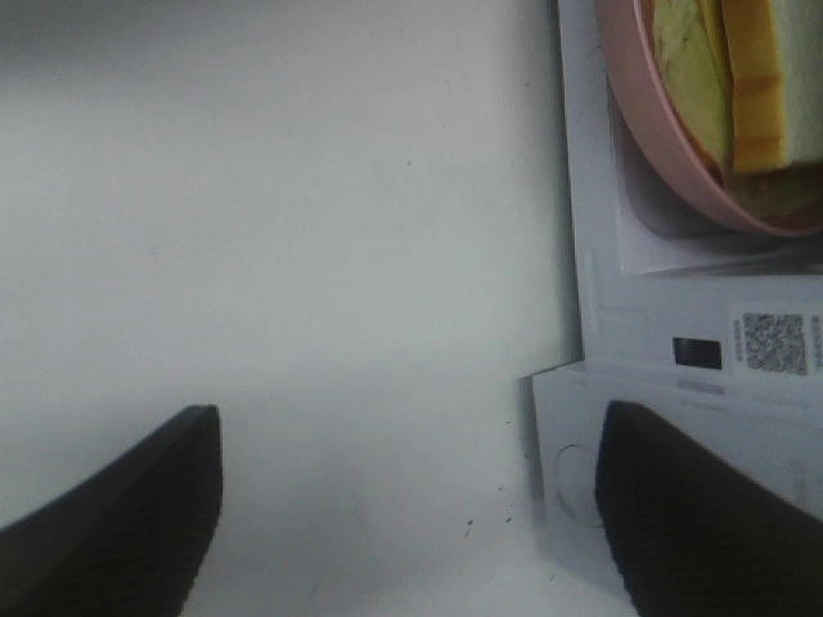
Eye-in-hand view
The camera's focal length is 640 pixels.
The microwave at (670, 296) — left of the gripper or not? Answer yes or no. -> No
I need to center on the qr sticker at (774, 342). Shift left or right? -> Right
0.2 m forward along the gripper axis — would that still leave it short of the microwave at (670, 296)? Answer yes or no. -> No
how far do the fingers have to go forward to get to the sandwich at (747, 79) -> Approx. 0.178 m
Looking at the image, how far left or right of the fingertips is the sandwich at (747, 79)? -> 0.143 m to the right
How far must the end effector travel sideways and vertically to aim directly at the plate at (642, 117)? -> 0.097 m to the right / 0.042 m up
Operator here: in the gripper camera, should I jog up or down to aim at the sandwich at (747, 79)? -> Up
